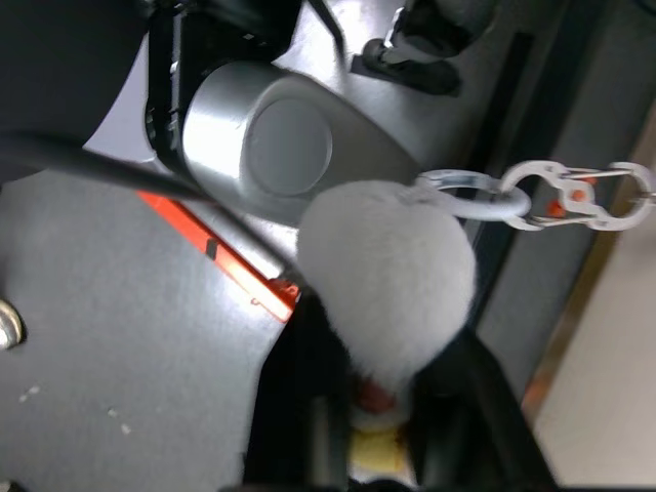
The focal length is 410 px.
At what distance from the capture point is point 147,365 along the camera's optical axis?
3.207 feet

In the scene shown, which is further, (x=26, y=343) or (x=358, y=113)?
(x=26, y=343)

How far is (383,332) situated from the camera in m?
0.06

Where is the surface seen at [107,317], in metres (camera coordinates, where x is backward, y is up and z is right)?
(-0.984, -0.175, -0.528)

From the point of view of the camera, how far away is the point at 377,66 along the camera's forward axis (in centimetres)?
80.1

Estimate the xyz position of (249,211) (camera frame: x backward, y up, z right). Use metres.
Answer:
(-0.239, 0.020, -0.043)

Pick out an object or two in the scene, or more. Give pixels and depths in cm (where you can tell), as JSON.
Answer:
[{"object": "metal clip chain", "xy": [532, 195]}, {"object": "white fluffy charm", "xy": [388, 271], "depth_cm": 6.3}]

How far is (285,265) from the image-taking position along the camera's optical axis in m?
0.89

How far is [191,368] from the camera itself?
0.95m

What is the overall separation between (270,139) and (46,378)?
115.6 cm

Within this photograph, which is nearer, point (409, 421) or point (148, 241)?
point (409, 421)

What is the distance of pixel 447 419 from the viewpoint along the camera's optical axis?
2.52 inches

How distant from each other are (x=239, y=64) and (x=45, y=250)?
1004 mm

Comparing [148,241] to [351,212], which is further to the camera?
[148,241]

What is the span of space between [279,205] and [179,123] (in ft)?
0.24

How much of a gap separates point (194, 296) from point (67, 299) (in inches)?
13.86

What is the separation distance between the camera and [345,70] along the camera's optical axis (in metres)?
0.84

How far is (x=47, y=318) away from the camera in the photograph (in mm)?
1021
